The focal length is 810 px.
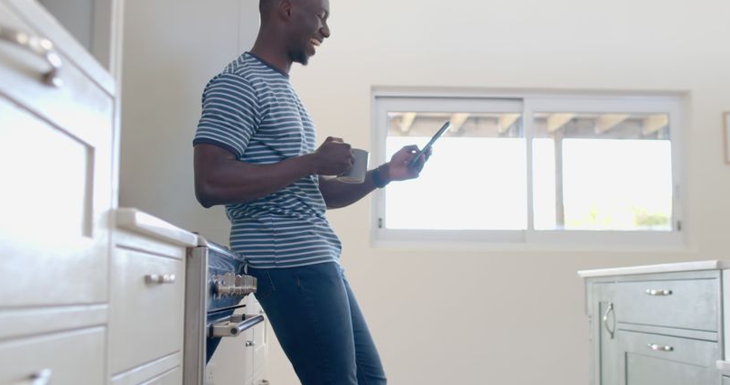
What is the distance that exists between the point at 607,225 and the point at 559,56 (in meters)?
0.92

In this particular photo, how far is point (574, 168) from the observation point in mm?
4380

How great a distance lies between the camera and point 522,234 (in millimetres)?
4331

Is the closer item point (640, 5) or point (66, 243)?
point (66, 243)

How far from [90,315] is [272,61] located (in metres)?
0.90

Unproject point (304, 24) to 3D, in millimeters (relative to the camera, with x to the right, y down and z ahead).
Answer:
(-134, -366, 1777)

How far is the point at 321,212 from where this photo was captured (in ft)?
5.50

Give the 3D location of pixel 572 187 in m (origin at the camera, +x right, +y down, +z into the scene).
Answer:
(1.10, -0.03, 4.36)

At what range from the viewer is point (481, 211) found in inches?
171

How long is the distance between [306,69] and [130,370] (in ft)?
10.6

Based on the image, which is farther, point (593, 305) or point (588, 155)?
point (588, 155)

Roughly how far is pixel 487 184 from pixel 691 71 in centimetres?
121

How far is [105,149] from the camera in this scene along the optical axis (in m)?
1.07

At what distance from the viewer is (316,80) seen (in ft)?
13.9

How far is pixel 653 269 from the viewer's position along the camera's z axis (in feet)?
8.31

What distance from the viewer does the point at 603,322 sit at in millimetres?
3003

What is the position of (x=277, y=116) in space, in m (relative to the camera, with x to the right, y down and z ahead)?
(-0.18, -0.15, 1.63)

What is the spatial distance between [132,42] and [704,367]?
75.0 inches

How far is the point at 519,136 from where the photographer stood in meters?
4.39

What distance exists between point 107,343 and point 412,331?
3.19m

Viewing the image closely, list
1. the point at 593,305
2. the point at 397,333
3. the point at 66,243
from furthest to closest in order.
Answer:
the point at 397,333
the point at 593,305
the point at 66,243

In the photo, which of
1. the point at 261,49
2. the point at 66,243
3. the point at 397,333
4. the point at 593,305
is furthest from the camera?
the point at 397,333
